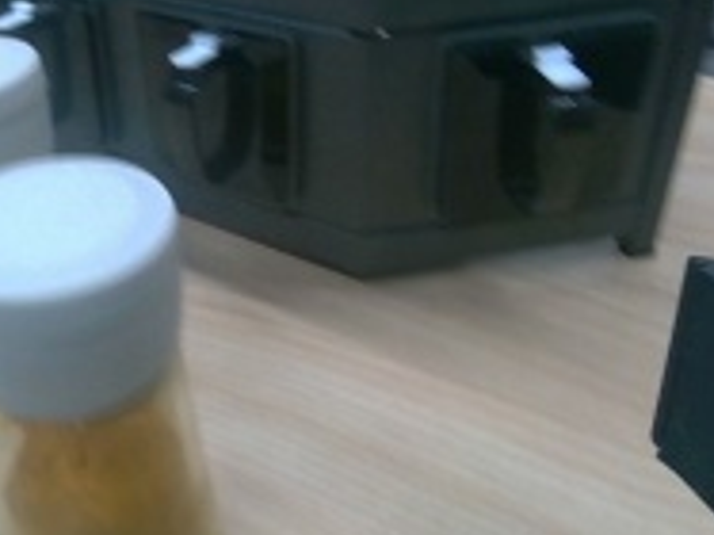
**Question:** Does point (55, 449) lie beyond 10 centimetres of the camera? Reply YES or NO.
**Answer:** YES.

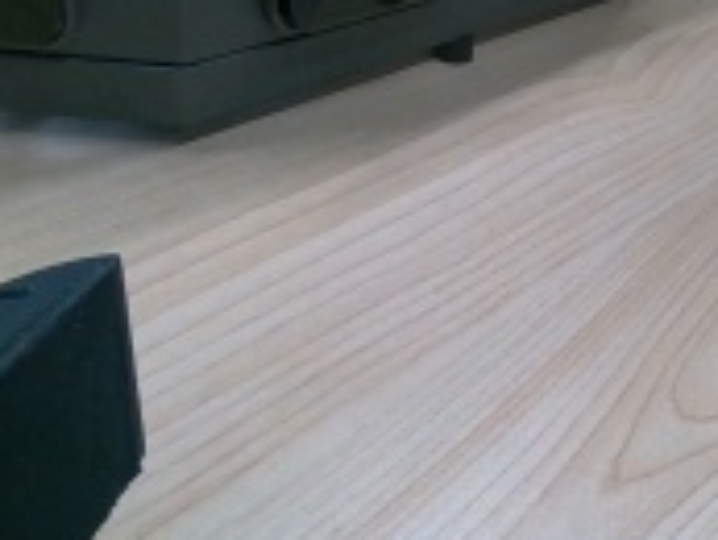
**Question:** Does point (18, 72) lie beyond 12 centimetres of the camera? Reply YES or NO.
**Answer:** YES.

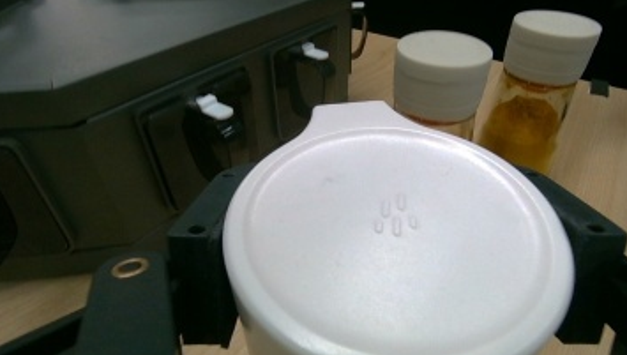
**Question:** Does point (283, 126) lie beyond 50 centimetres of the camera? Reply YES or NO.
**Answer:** NO.

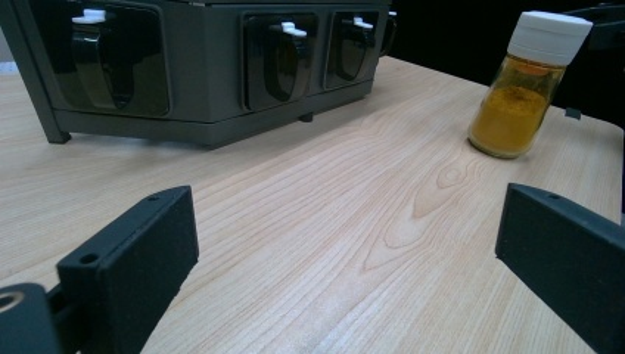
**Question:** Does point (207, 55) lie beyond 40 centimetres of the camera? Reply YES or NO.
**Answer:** NO.

